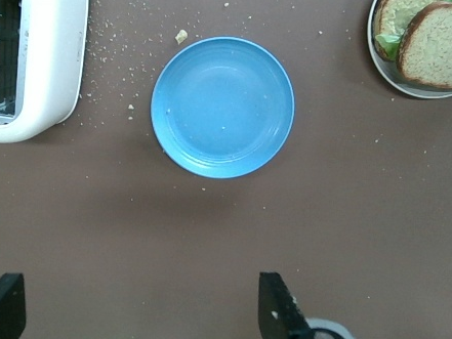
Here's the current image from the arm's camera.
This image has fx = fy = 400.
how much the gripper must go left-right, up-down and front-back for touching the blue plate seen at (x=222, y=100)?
0.086 m to the right; 0.070 m up; 0.409 m forward
